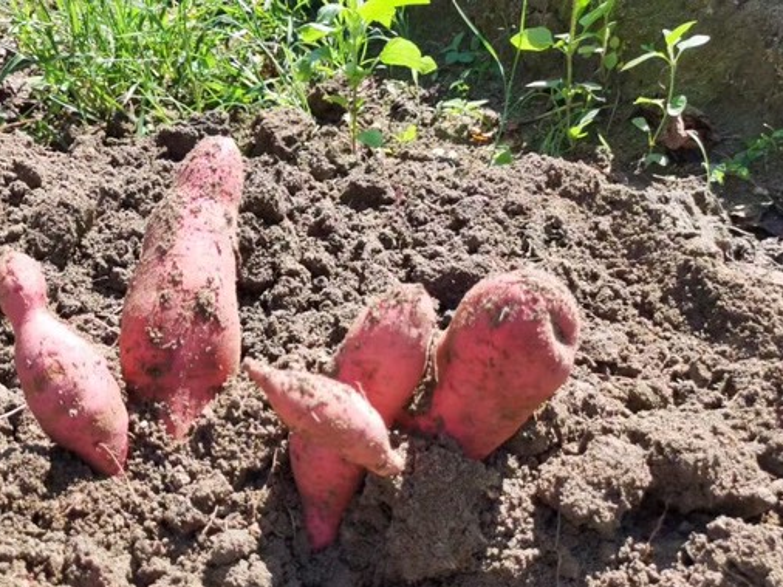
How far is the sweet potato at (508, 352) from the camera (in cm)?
58.4
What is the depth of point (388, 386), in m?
0.603
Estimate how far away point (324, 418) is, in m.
0.566
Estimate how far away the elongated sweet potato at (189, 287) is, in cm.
66.2
